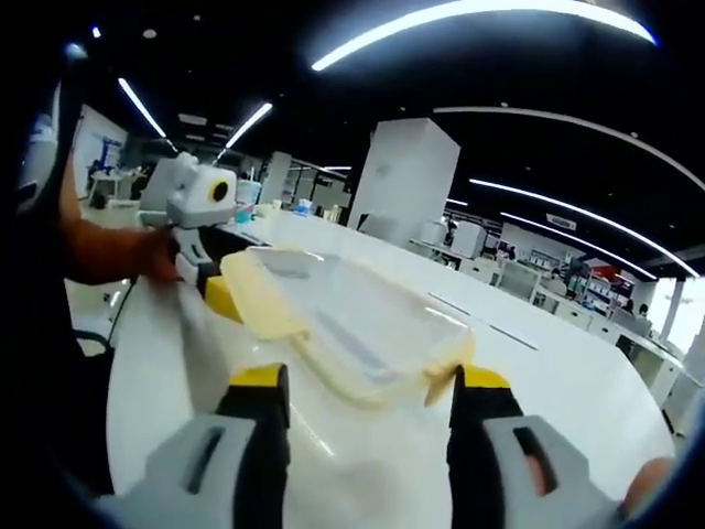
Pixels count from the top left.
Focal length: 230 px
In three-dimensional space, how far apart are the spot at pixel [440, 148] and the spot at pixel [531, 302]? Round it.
roughly 2.6 m
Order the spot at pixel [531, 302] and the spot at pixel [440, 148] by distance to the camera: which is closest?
That would be the spot at pixel [531, 302].
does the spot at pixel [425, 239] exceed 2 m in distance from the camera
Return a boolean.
true
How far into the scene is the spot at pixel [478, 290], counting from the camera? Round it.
The camera is 0.8 m from the spot at pixel [478, 290].
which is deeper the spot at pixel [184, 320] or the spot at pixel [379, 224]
The more distant is the spot at pixel [379, 224].
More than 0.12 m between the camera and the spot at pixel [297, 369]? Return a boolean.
true
